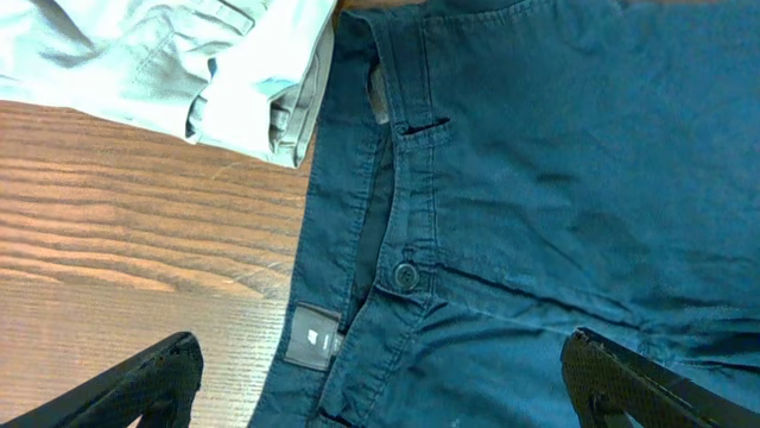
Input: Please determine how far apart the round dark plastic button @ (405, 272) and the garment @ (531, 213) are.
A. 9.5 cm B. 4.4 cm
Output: A.
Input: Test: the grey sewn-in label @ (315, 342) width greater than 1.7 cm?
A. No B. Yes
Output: B.
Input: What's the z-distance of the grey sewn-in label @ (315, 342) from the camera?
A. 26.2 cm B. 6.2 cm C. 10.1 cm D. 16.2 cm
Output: A.
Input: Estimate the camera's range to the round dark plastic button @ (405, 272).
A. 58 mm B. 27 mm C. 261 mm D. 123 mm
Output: C.
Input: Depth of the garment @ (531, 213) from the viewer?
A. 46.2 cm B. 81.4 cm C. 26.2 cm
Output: C.
